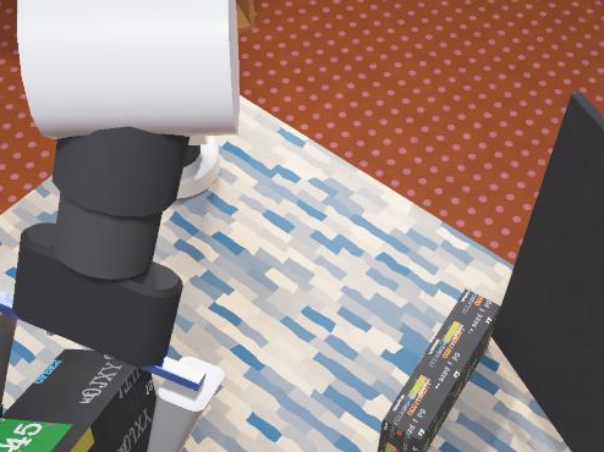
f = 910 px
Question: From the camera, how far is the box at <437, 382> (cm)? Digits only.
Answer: 88.2

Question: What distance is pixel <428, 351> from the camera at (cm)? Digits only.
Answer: 90.4

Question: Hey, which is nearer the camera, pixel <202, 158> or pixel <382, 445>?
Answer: pixel <382, 445>

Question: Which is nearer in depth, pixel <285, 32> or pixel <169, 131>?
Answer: pixel <169, 131>

